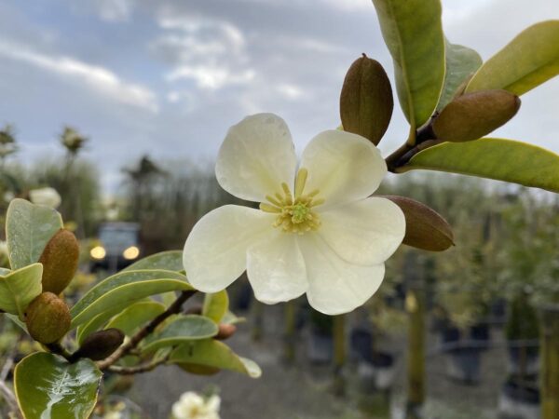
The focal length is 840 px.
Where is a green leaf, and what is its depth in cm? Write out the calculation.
Position in the image: (125, 291)
Edge pixels: (70, 311), (183, 275)
Size in the image = sqrt((183 - 70)^2 + (311 - 275)^2) = 119 px
True size: about 3.5 cm
Depth = focal length * true size / size in the image = 840 * 3.5 / 119 = 24.7 cm
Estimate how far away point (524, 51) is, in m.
0.237
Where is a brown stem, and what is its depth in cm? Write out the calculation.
Position in the image: (145, 331)
Edge pixels: (100, 369), (195, 290)
Size in the image = sqrt((195 - 100)^2 + (369 - 290)^2) = 124 px
True size: about 4.1 cm
Depth = focal length * true size / size in the image = 840 * 4.1 / 124 = 27.8 cm
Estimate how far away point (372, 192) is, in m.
0.235
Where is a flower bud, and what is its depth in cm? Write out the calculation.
Position in the image: (366, 100)
Edge pixels: (363, 54), (368, 139)
Size in the image = sqrt((368 - 363)^2 + (139 - 54)^2) = 85 px
True size: about 2.4 cm
Depth = focal length * true size / size in the image = 840 * 2.4 / 85 = 23.7 cm
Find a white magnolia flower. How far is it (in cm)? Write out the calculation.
Position in the image: (297, 218)
Edge pixels: (206, 214), (403, 225)
Size in the image = sqrt((403 - 206)^2 + (225 - 214)^2) = 197 px
True size: about 5.6 cm
Depth = focal length * true size / size in the image = 840 * 5.6 / 197 = 23.9 cm
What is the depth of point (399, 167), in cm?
24.6
